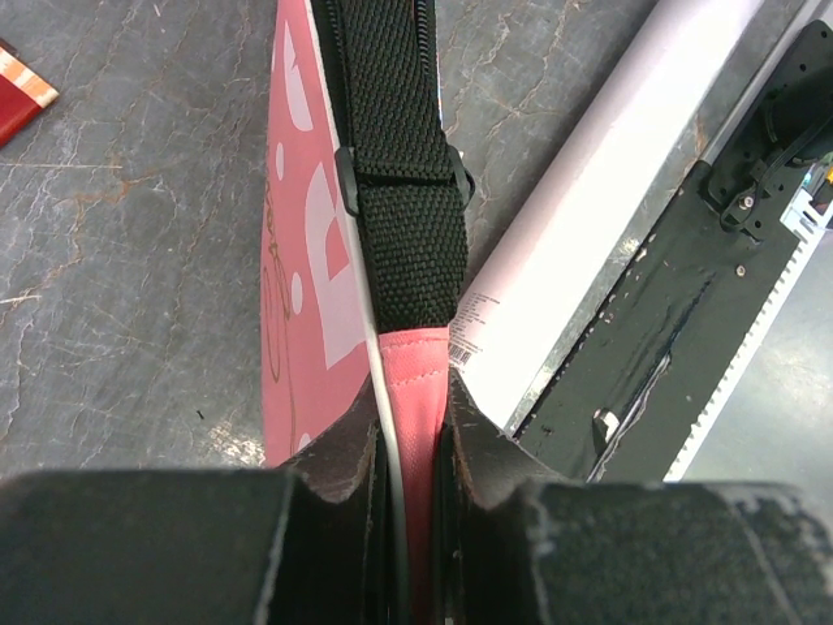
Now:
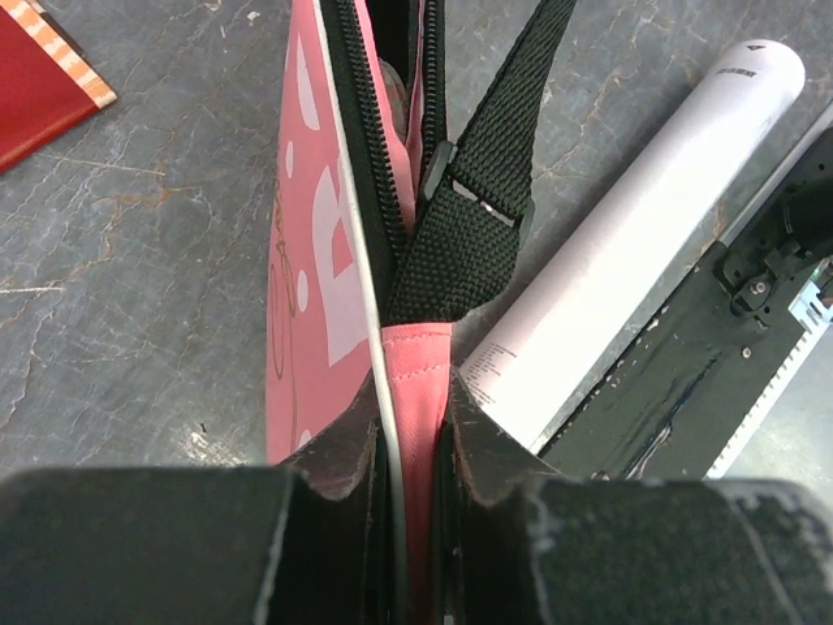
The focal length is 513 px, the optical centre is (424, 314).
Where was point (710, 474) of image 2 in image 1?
[715, 397]
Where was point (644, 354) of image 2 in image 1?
[636, 286]
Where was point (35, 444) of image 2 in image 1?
[38, 451]
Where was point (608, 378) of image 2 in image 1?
[601, 314]
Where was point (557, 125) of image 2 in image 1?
[519, 61]
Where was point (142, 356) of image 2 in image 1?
[128, 352]
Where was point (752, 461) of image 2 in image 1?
[757, 378]
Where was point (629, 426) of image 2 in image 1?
[627, 359]
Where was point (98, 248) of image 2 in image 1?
[66, 250]
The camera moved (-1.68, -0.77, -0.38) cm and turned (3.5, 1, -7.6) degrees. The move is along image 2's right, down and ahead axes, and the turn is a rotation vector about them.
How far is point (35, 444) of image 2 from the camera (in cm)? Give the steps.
Match in image 1: (38, 451)
Lens distortion: small
Without the rotation = (38, 451) rotated by (-3.5, -1, 7.6) degrees = (0, 432)
Shift in x = 0 - 35 = -35 px
Pixels from centre = 0 - 424 = -424 px
Depth = (focal length * move right - pixels from centre * move ahead) / shift = (513 * (-1.68) - (-424) * (-0.38)) / (-35) = (-861.84 - 161.12) / (-35) = -1022.96 / (-35) = 29.2 cm
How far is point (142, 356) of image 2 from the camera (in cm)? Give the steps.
Match in image 1: (128, 352)
Lens distortion: small
Without the rotation = (128, 352) rotated by (-3.5, -1, 7.6) degrees = (110, 343)
Shift in x = 110 - 142 = -32 px
Pixels from centre = 110 - 424 = -314 px
Depth = (focal length * move right - pixels from centre * move ahead) / shift = (513 * (-1.68) - (-314) * (-0.38)) / (-32) = (-861.84 - 119.32) / (-32) = -981.16 / (-32) = 30.7 cm
